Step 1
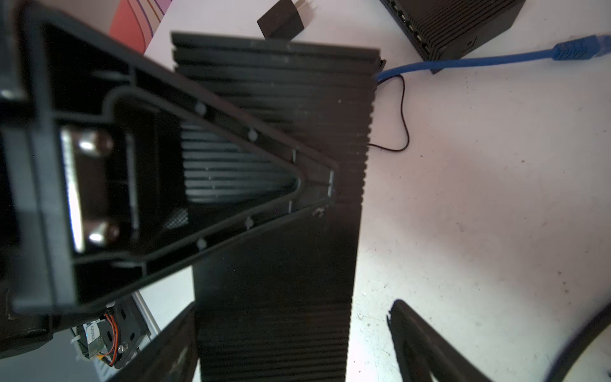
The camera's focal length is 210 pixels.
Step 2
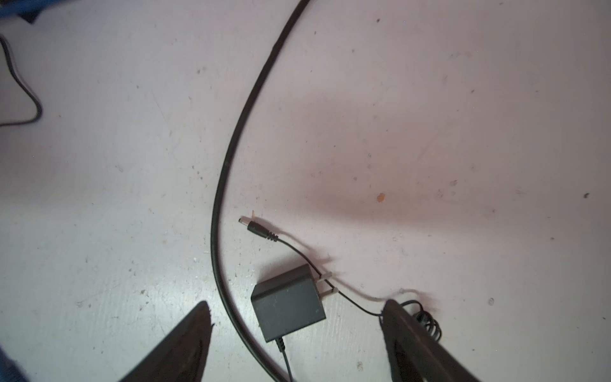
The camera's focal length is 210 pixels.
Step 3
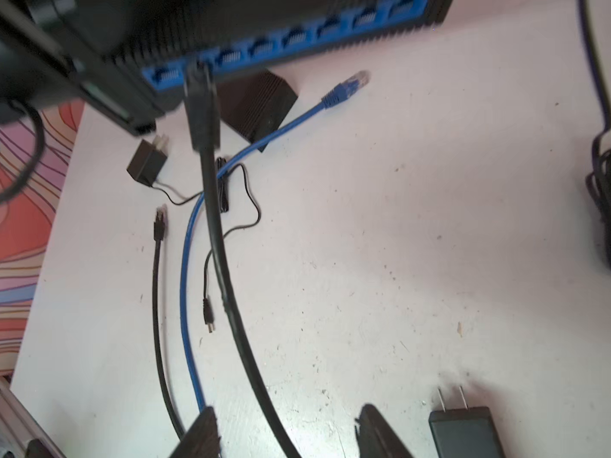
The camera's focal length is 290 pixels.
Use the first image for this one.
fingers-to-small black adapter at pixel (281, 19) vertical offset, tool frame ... up 14.3 cm
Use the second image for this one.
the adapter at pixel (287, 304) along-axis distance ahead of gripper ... 4.4 cm
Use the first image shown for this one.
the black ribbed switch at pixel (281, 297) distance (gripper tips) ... 1.8 cm
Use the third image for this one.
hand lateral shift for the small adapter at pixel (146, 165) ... left 18.0 cm
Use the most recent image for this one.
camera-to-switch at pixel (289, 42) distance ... 12.1 cm
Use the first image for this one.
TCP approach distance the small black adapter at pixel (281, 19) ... 25.6 cm
